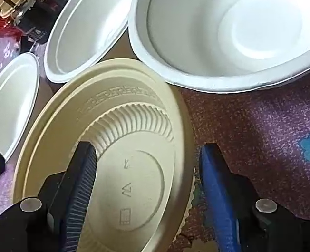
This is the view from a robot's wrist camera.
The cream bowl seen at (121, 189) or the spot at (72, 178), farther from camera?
cream bowl seen at (121, 189)
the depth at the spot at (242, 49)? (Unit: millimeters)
190
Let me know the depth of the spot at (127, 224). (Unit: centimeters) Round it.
18
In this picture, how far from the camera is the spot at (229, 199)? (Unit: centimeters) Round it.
9
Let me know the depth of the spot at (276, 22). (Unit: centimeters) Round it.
18
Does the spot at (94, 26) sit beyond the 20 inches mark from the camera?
no
